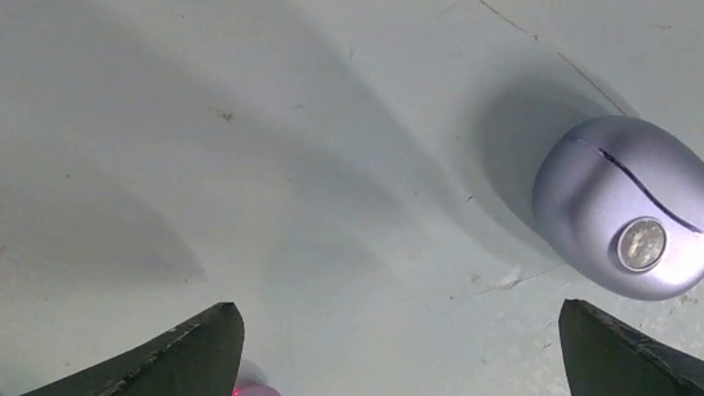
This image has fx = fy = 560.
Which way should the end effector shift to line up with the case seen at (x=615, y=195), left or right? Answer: right
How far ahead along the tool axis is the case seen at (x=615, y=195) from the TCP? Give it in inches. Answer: 1.1
